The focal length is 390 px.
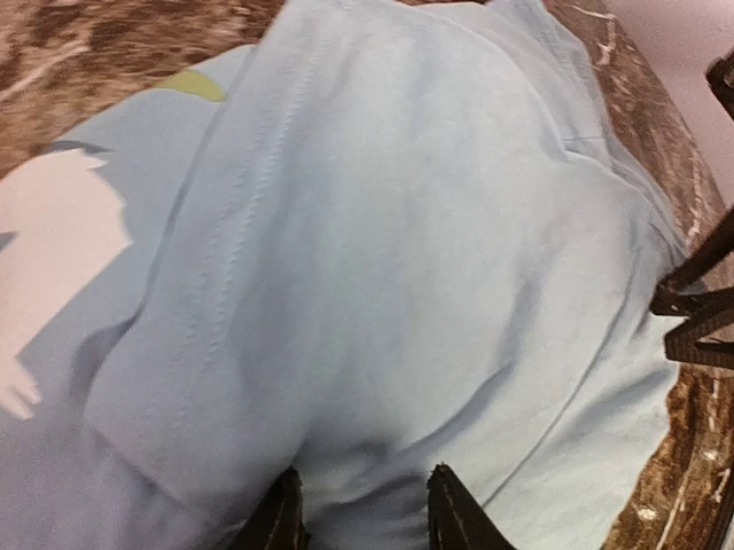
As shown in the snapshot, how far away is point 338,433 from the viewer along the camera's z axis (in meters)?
0.098

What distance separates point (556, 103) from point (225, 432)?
19.5 cm

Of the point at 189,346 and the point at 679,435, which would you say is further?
the point at 679,435

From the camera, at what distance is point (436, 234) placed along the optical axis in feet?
0.392

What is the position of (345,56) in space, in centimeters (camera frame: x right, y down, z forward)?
(-0.4, -7.6, 12.2)

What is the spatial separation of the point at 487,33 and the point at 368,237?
0.136 meters

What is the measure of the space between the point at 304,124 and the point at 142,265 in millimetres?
60

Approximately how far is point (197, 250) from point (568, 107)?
0.604ft

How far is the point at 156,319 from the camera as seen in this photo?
86 mm

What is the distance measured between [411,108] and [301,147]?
0.144ft

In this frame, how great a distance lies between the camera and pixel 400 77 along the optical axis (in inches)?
4.96

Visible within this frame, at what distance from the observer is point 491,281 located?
0.125 m

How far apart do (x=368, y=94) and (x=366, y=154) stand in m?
0.023

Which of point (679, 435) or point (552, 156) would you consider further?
point (679, 435)

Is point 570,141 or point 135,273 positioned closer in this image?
point 135,273

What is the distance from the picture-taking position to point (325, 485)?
9.6 centimetres

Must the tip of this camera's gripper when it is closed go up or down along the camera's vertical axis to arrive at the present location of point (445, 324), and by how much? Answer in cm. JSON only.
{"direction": "up", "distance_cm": 4.0}

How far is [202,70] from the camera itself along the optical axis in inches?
4.23

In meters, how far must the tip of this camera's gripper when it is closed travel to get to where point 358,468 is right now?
0.007

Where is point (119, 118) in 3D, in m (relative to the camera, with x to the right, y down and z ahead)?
(-0.065, -0.043, 0.088)

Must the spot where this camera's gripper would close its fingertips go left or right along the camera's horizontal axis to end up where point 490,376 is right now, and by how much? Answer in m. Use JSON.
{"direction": "right", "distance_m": 0.040}

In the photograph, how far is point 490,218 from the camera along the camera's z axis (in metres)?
0.130

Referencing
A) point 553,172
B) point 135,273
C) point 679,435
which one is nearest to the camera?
point 135,273

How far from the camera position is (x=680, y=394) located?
18.8 cm

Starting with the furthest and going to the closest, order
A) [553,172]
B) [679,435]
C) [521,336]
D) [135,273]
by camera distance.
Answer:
1. [679,435]
2. [553,172]
3. [521,336]
4. [135,273]

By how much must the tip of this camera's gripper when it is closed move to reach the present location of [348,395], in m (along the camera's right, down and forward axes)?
(-0.005, -0.023, 0.007)

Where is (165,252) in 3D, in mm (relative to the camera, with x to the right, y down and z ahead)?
(-47, -6, 89)
